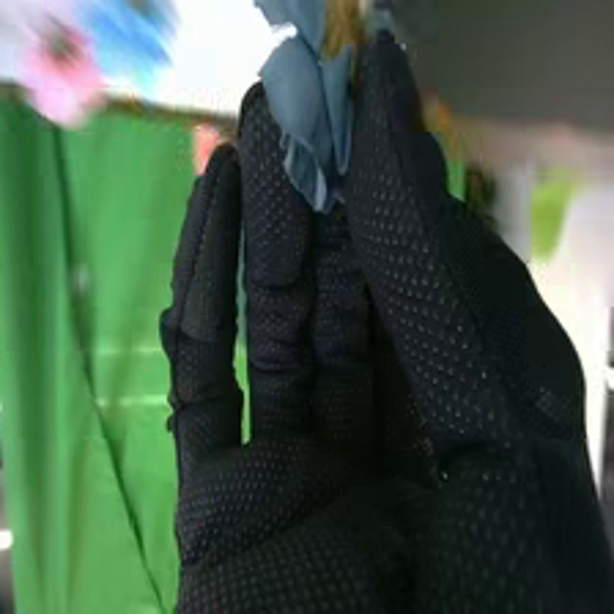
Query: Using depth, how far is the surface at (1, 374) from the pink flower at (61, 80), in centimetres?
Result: Looks like 127.5 centimetres.
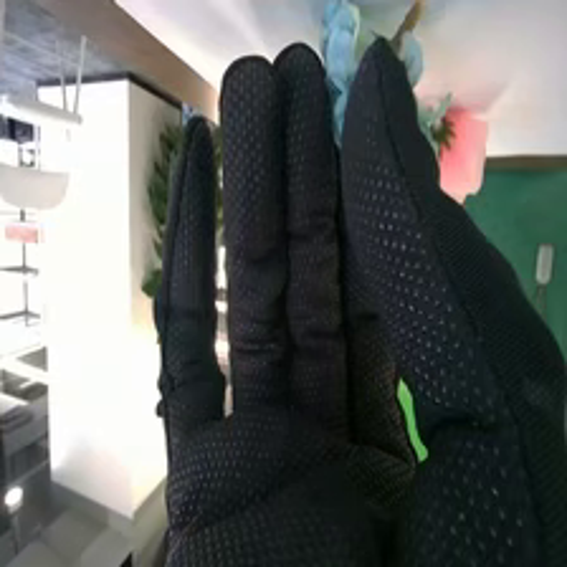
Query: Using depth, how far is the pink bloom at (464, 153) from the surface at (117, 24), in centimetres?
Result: Looks like 17.0 centimetres.
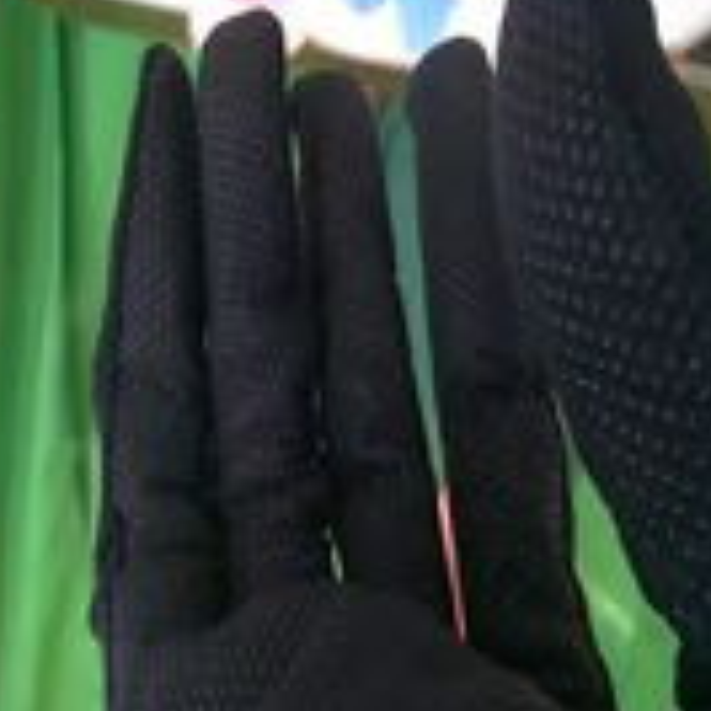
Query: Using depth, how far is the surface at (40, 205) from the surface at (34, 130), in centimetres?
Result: Looks like 8.9 centimetres.
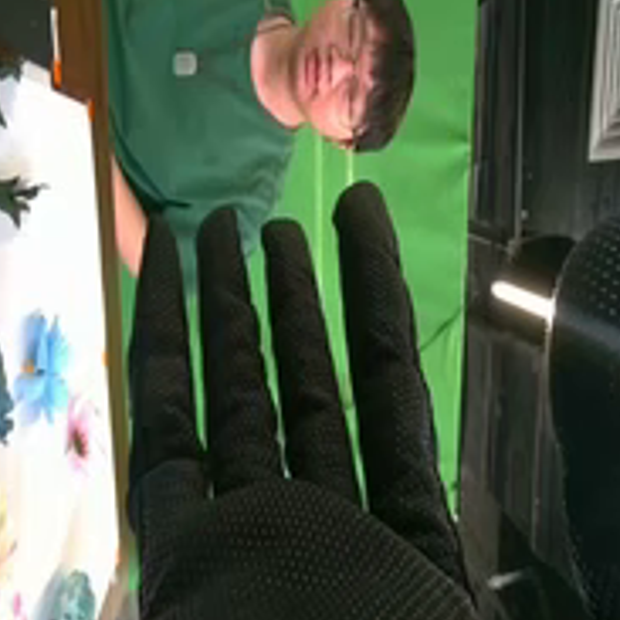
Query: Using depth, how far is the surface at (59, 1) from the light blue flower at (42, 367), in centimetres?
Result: Looks like 19.6 centimetres.
